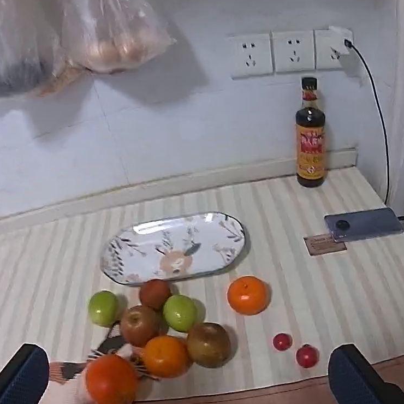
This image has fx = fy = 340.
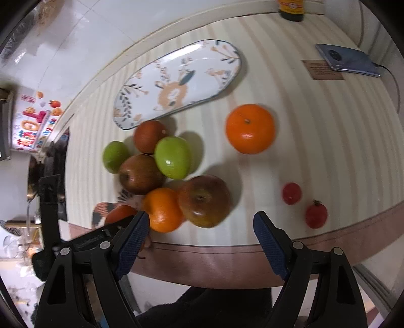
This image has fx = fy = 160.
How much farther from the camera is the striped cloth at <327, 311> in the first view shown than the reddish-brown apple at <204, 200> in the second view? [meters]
0.335
